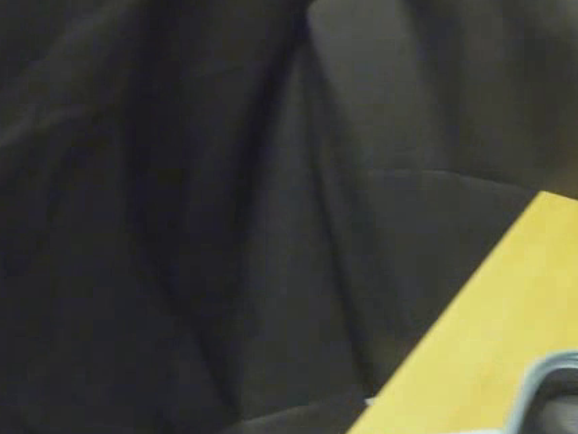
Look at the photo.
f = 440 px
| camera depth of the point at column 516, row 305 (millimeters) | 374 |
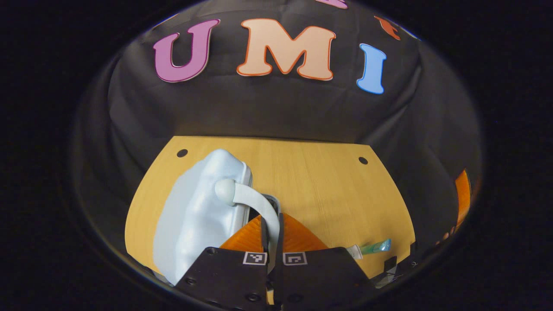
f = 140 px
| camera depth of the point at column 278, row 137 (millimeters) | 543 |
